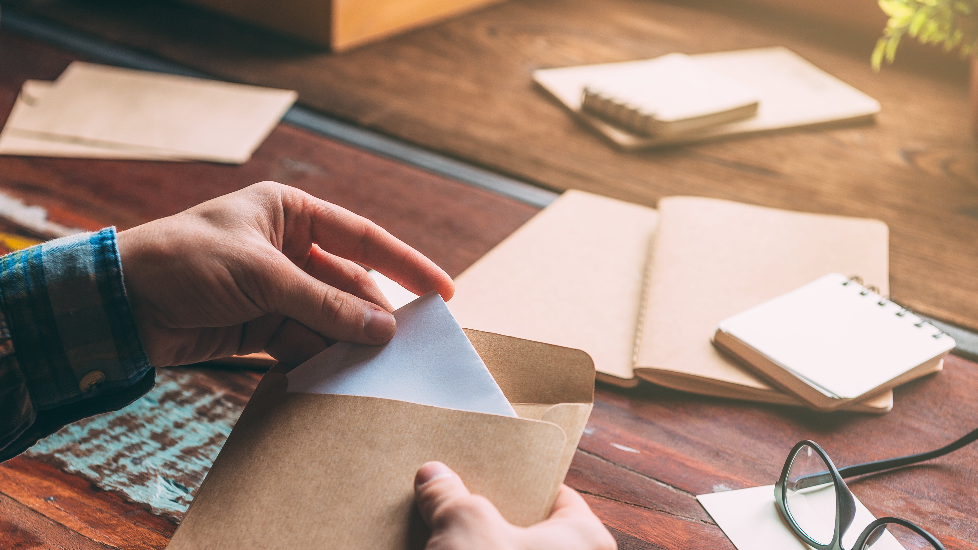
**Measure longest side of the open notebook at [662, 285]. Give it in m. Answer in JSON.**
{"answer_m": 0.26}

